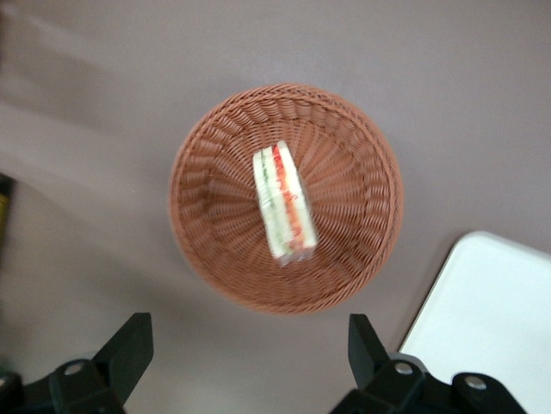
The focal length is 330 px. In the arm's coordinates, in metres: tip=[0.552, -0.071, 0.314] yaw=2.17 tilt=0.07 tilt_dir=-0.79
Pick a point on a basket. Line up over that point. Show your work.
Basket: at (345, 161)
Where the gripper would land: (278, 227)
Error right in the image ≈ 0.082 m
Error up in the image ≈ 0.065 m
Image right, in the arm's axes = (cos(yaw), sin(yaw)) = (cos(2.17), sin(2.17)) = (-0.564, 0.826)
Image up, in the arm's axes = (-sin(yaw), cos(yaw)) = (-0.826, -0.564)
Move = error right × image right + error up × image up = 0.082 × (-0.564, 0.826) + 0.065 × (-0.826, -0.564) = (-0.100, 0.031) m
Target = tip + move = (0.552, -0.071) + (-0.100, 0.031) = (0.452, -0.040) m
Distance to move = √((-0.100)² + 0.031²) = 0.105 m
Lined up before the move (within 0.02 m)? 0.105 ≥ 0.02, so no
